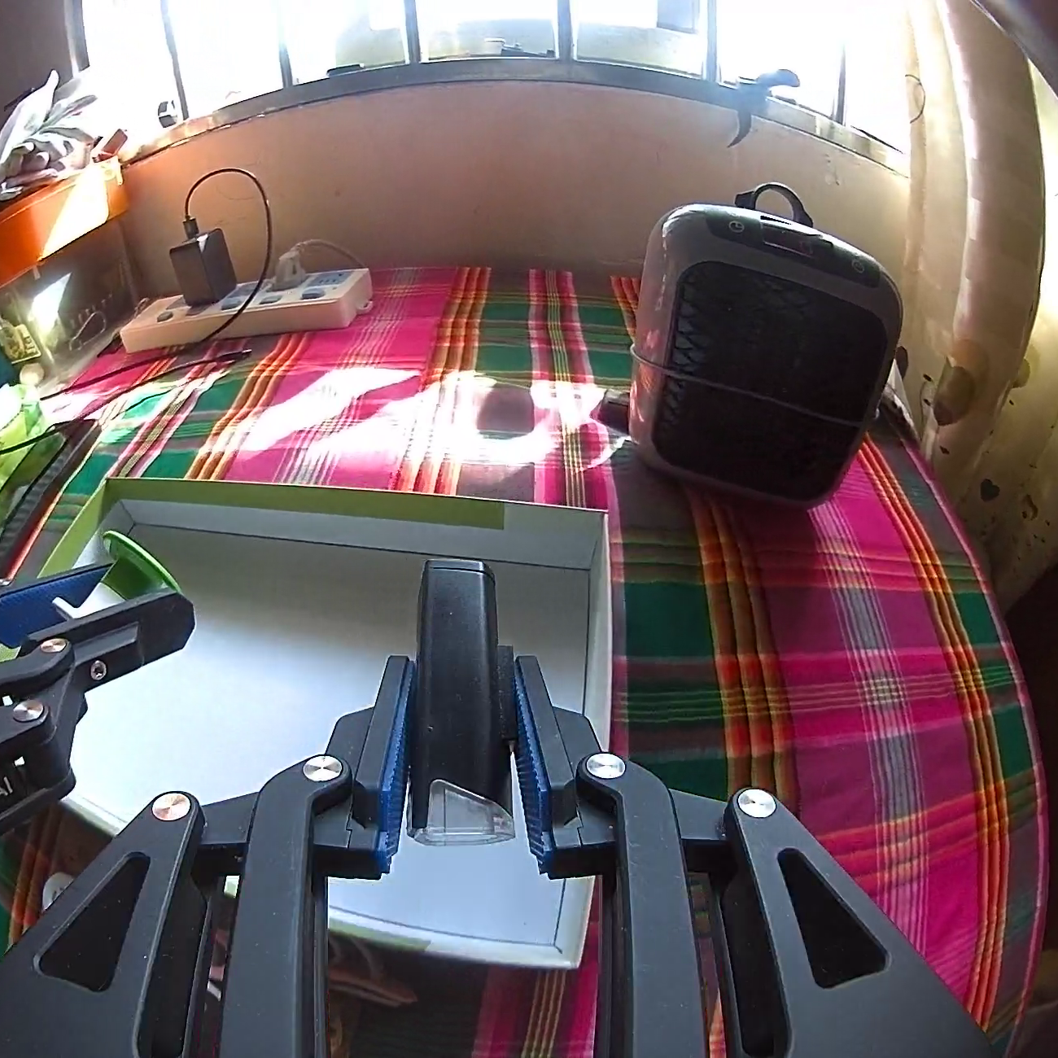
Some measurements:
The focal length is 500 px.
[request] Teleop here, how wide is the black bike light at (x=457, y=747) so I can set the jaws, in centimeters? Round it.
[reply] About 2 cm
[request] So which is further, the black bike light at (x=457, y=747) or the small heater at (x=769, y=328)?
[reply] The small heater
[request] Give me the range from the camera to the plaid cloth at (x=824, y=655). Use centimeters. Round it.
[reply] About 16 cm
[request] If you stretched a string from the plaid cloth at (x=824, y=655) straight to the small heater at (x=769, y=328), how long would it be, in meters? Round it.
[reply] About 0.13 m
